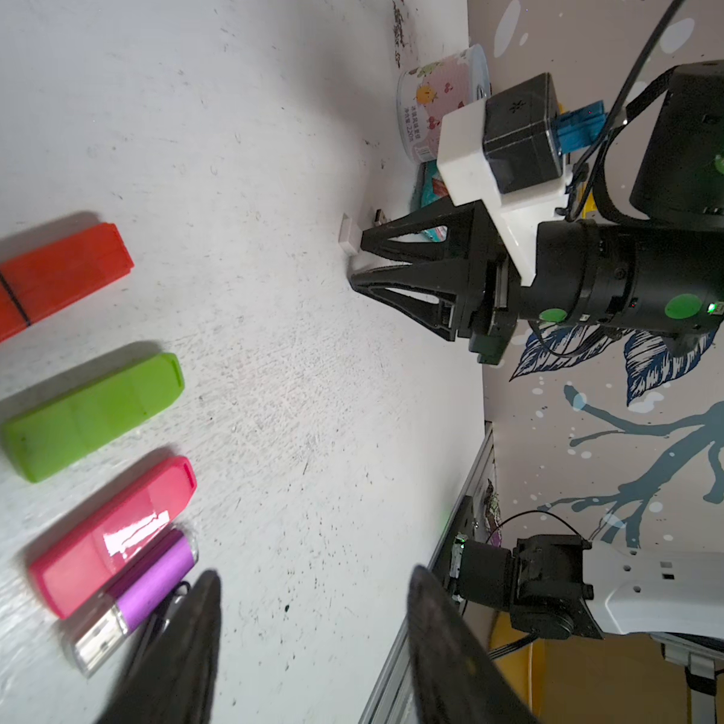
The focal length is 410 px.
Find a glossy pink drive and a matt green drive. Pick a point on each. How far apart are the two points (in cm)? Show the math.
Glossy pink drive: pixel (116, 536), depth ≈ 13.4 cm
Matt green drive: pixel (93, 417), depth ≈ 12.7 cm
Gap across the image ≈ 3.8 cm
Depth gap = 13.4 − 12.7 = 0.7 cm
Distance = √(gap across the image² + depth gap²) = √(3.8² + 0.7²) = 3.9 cm
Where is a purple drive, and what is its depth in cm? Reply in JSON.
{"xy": [153, 574], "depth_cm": 14.7}
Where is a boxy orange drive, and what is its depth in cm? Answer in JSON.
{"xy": [26, 289], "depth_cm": 11.1}
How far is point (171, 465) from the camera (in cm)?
15.2
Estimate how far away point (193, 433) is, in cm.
17.1
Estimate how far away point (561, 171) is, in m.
0.17
